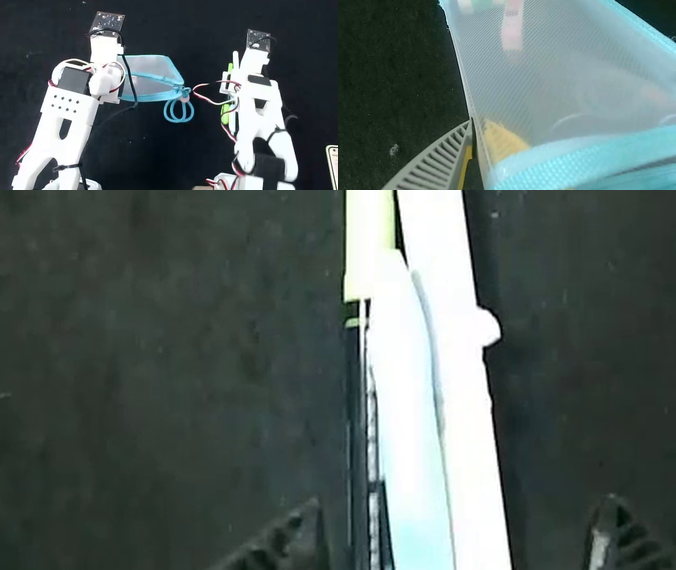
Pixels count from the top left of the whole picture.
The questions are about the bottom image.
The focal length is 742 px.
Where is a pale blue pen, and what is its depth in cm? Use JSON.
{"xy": [404, 457], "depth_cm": 13.9}
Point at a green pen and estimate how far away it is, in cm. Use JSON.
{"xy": [368, 226], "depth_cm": 14.5}
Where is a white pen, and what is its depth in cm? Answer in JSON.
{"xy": [442, 291], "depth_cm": 14.4}
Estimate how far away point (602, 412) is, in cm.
15.1
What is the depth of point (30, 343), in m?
0.16
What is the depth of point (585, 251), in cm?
15.0
